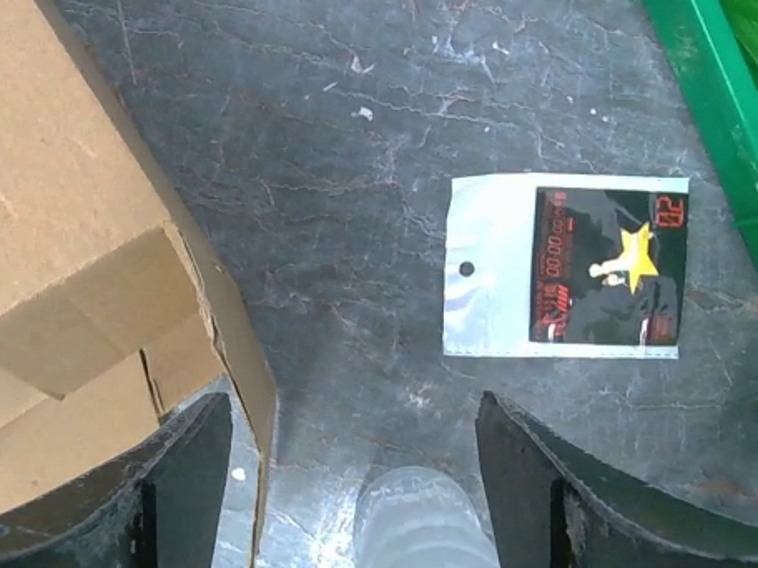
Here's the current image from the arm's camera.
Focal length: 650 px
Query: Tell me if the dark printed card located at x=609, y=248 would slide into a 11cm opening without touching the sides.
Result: yep
